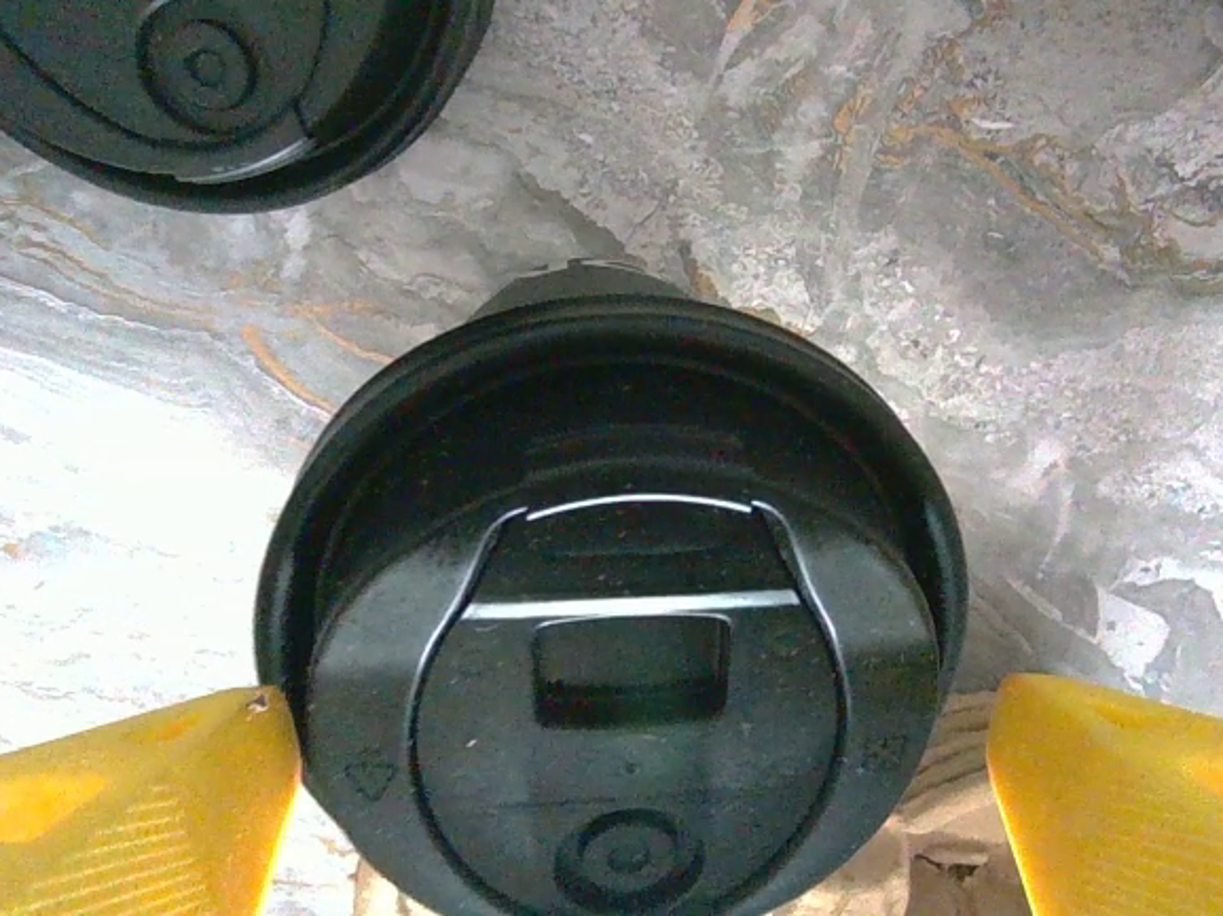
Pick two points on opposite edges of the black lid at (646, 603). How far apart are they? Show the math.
Real span ≈ 8.5 cm
Opposite edges: (259, 603), (963, 603)
Span in pixels = 963 - 259 = 704 px
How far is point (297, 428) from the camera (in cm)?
20.3
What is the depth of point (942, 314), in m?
0.21
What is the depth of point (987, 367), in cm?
21.3
